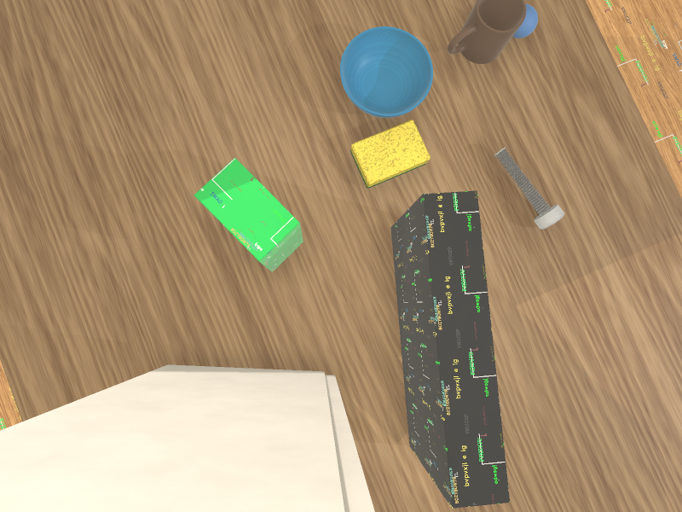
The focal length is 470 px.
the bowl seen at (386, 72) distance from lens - 690mm
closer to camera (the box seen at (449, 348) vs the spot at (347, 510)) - The spot at (347, 510)
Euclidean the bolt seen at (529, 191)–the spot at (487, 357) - 302mm
